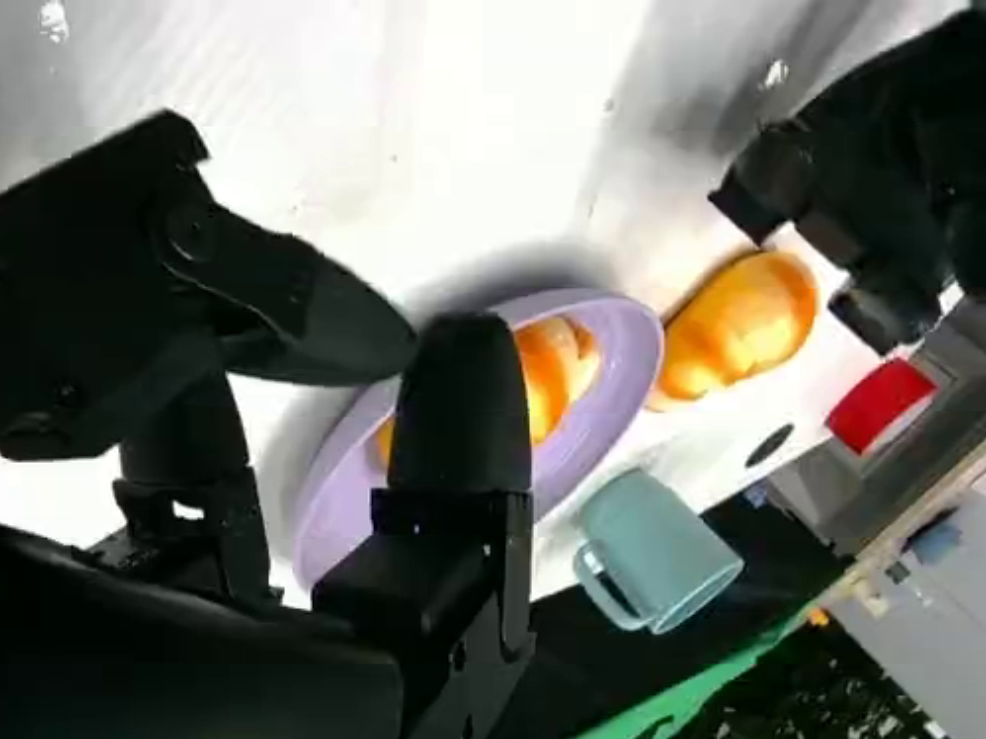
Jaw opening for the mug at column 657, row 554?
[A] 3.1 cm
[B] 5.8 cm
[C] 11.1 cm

C

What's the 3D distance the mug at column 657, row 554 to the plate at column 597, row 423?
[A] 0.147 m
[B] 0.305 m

A

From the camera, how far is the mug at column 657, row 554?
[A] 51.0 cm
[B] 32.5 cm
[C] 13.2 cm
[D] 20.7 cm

A

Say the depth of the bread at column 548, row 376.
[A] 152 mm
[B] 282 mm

B

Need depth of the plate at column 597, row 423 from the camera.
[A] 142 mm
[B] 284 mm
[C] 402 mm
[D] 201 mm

C

